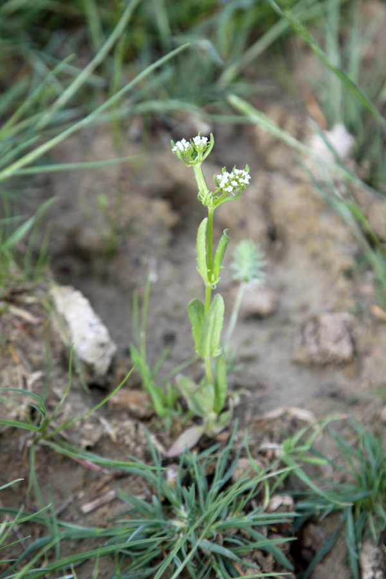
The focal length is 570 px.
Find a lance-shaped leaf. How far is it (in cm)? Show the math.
Position in the image: (212, 329)
Endpoints: (207, 359), (219, 293)
Apparent size = sqrt((219 - 207)^2 + (359 - 293)^2) = 67 px
Actual size: about 2.3 cm
Distance = focal length * actual size / apparent size = 570 * 2.3 / 67 = 19.6 cm
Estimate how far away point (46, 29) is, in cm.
34.7
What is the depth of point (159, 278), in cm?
29.7
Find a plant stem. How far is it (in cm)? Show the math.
Position in the image: (209, 257)
Endpoints: (206, 312), (210, 207)
Apparent size = sqrt((210 - 206)^2 + (312 - 207)^2) = 105 px
Actual size: about 3.5 cm
Distance = focal length * actual size / apparent size = 570 * 3.5 / 105 = 19.0 cm
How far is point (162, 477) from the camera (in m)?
0.217
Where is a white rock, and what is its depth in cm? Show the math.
Position in the image: (84, 331)
Endpoints: (62, 285), (105, 373)
Apparent size = sqrt((105 - 62)^2 + (373 - 285)^2) = 98 px
Actual size: about 4.2 cm
Distance = focal length * actual size / apparent size = 570 * 4.2 / 98 = 24.4 cm
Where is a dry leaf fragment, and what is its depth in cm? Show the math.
Position in the image: (98, 502)
Endpoints: (82, 511), (116, 493)
Apparent size = sqrt((116 - 82)^2 + (511 - 493)^2) = 38 px
Actual size: about 1.5 cm
Distance = focal length * actual size / apparent size = 570 * 1.5 / 38 = 22.5 cm
